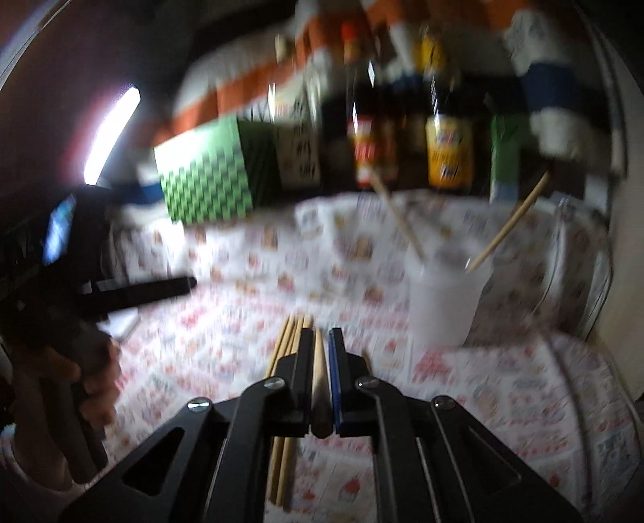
| shallower of pixel x=487, y=125 and pixel x=199, y=300 | pixel x=487, y=125 |
| pixel x=457, y=330 depth from viewpoint | 22.8 centimetres |
| distance camera to pixel x=415, y=174 | 30.8 centimetres |
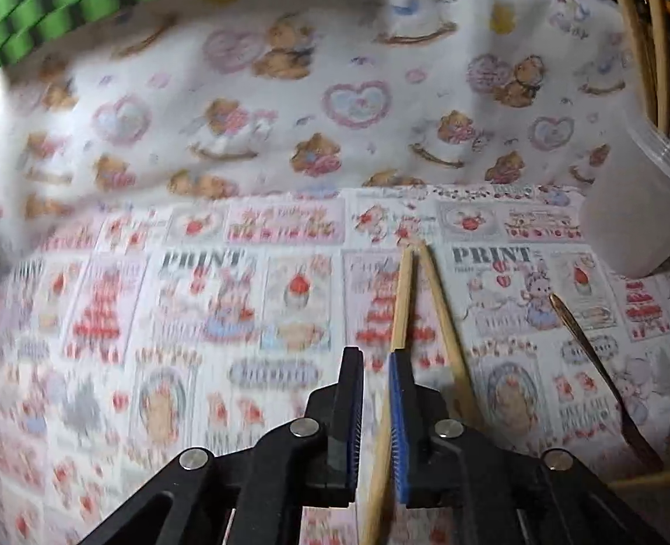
| shallower of pixel x=206, y=163 and pixel x=410, y=468 | pixel x=410, y=468 |
| pixel x=421, y=18 depth from viewpoint | 13.5 centimetres |
| distance camera to pixel x=126, y=16 | 11.3 centimetres |
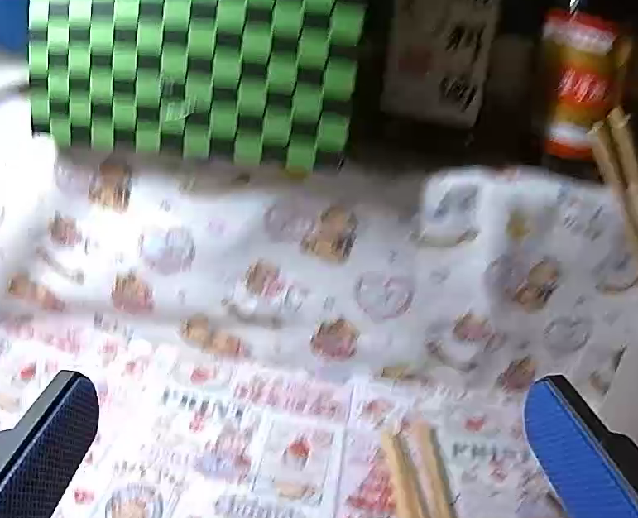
| shallower of pixel x=458, y=110 and pixel x=232, y=25 | pixel x=232, y=25 |
| pixel x=278, y=297 depth from viewpoint | 32.0 centimetres |
| distance camera to pixel x=624, y=57 | 26.1 centimetres |
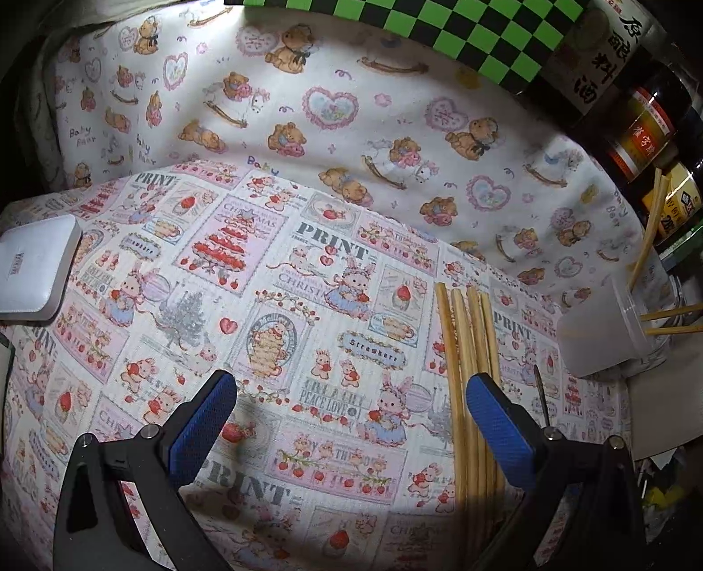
| shallower of pixel x=455, y=302 and pixel x=134, y=335 | pixel x=134, y=335 |
| pixel x=349, y=512 depth from viewpoint | 10.9 centimetres |
| distance camera to pixel x=400, y=461 | 13.3 centimetres |
